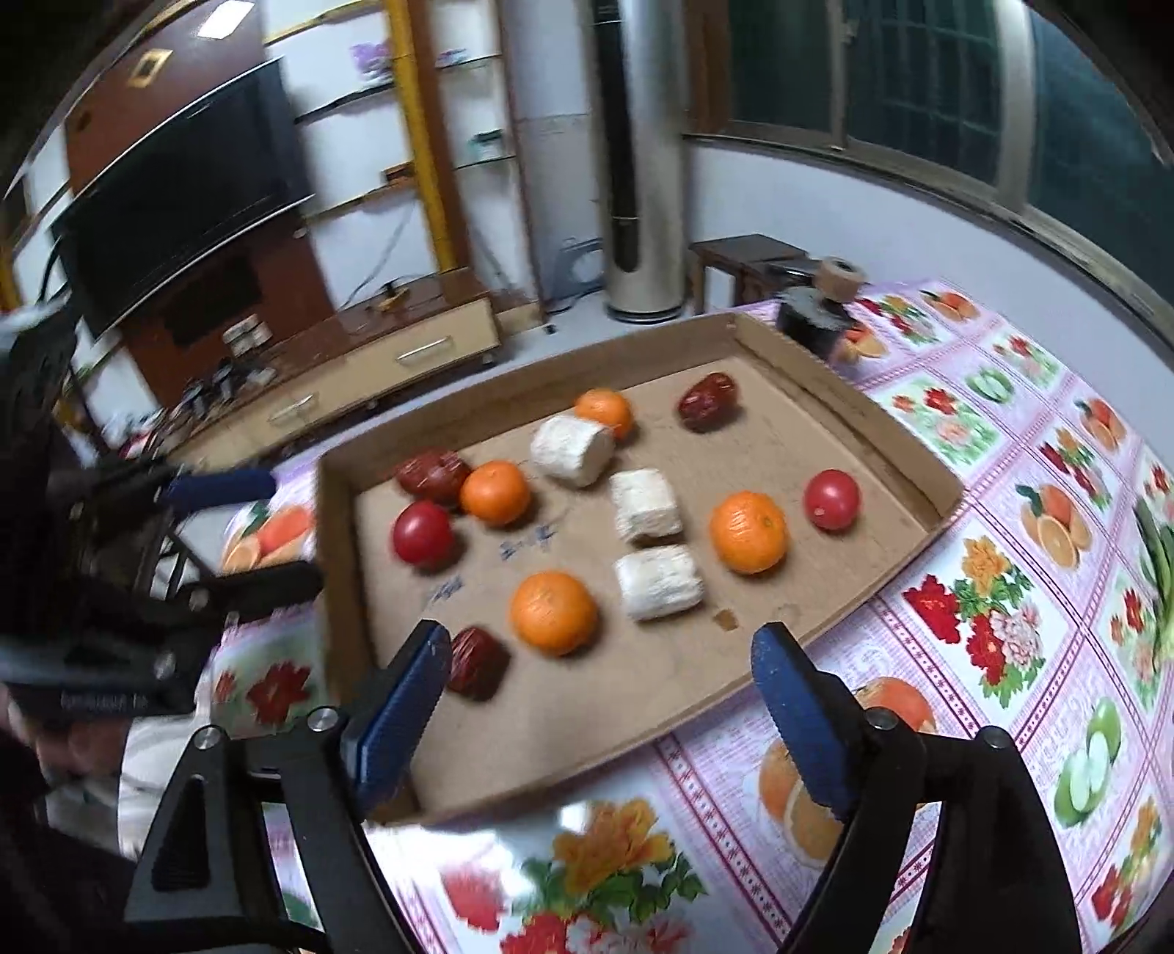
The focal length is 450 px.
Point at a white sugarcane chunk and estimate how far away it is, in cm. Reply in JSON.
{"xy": [658, 581], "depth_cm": 17.4}
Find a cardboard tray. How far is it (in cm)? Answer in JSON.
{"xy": [560, 717], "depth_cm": 16.4}
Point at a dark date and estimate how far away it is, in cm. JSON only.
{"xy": [478, 657], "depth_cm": 16.6}
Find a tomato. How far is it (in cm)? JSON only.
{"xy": [833, 494], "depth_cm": 19.9}
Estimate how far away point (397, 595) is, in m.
0.20
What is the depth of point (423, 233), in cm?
159.1
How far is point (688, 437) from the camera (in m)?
0.26
